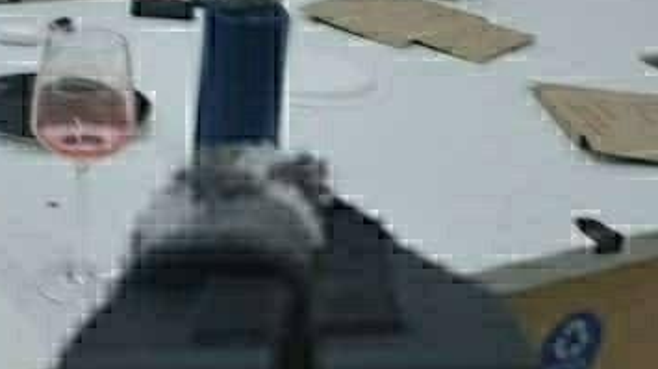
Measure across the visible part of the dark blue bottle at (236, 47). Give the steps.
Actual span ≈ 7.6 cm
Edges: (204, 45), (284, 52)
Apparent span = √((284 - 204)² + (52 - 45)²) = 80 px
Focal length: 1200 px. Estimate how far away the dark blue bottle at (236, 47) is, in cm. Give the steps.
Distance = focal length · actual span / apparent span = 1200 · 7.6 / 80 = 114.0 cm
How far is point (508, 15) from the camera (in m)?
1.972
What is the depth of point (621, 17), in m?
2.049
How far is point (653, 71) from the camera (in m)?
1.777
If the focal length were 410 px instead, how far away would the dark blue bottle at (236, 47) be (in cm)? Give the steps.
Distance = focal length · actual span / apparent span = 410 · 7.6 / 80 = 39.0 cm
